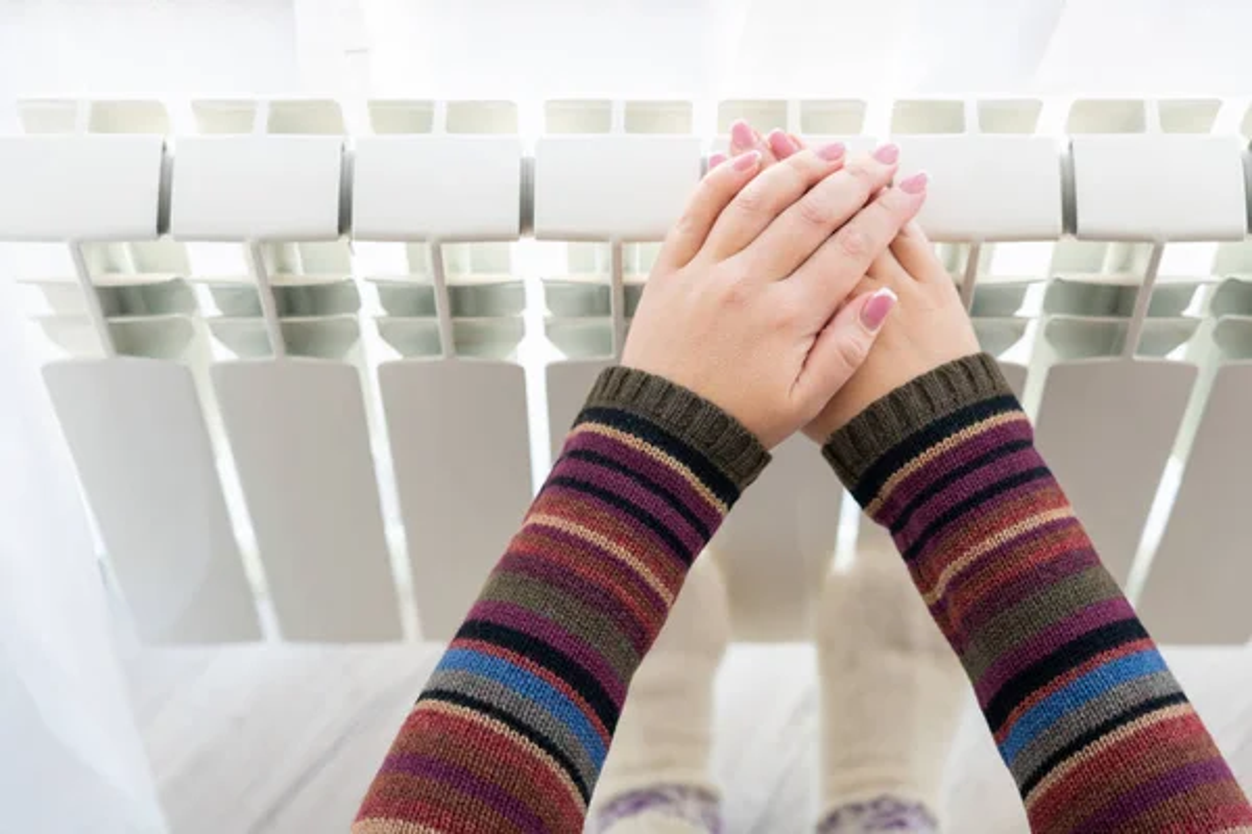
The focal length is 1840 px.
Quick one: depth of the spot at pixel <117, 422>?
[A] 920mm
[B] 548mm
[A] 920mm
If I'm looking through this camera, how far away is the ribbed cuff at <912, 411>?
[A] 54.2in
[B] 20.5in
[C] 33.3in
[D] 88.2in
[C] 33.3in
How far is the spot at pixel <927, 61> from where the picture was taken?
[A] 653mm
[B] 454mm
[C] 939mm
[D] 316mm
[C] 939mm
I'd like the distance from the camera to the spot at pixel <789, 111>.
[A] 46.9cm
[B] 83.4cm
[B] 83.4cm
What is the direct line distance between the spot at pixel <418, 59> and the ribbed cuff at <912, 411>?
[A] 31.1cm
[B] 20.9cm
[A] 31.1cm
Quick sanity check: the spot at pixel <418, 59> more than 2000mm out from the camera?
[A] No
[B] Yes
[A] No
